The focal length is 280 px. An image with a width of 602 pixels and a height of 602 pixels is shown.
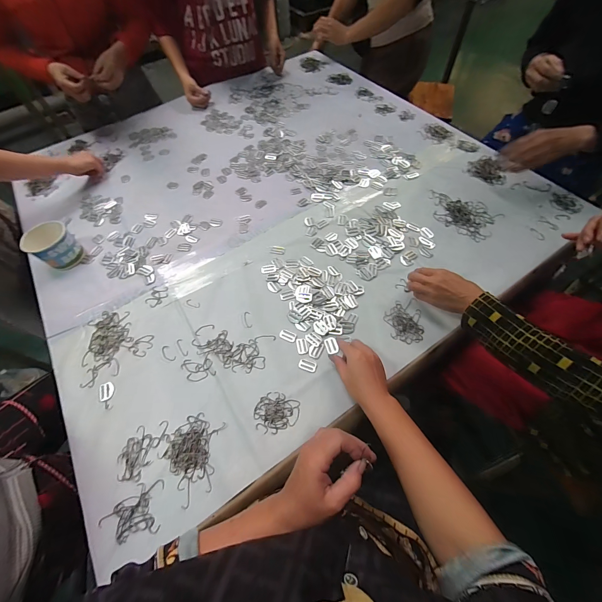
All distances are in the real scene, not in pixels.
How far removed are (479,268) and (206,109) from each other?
1.070 m

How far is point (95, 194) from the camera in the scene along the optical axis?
0.842 metres

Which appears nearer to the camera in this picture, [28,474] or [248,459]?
[248,459]

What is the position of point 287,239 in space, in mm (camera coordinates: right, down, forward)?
(-34, -152, 701)

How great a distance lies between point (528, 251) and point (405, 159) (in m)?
0.410

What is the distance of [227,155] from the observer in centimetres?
89.8

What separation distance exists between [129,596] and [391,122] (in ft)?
3.795

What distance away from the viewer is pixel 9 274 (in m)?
0.837

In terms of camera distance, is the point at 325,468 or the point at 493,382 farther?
the point at 493,382

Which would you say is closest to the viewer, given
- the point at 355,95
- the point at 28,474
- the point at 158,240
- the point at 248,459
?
the point at 248,459

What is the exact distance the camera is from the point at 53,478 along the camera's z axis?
0.548m

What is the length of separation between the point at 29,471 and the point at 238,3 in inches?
57.74

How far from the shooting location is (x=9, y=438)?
1.965ft

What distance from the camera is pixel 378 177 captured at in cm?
79.3

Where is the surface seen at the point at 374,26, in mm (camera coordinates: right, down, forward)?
(277, -1037, 1075)

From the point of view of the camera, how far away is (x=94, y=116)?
3.327 ft

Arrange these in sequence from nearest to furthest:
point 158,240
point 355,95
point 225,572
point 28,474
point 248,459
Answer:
point 225,572
point 248,459
point 28,474
point 158,240
point 355,95

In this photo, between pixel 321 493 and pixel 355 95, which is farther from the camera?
pixel 355 95

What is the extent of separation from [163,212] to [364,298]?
0.598 meters

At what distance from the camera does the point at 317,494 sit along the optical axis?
0.298 meters

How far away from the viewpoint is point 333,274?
634 mm

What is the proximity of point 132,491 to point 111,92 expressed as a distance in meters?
1.212

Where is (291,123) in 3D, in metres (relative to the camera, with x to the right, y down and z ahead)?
(-0.031, -0.603, 0.971)
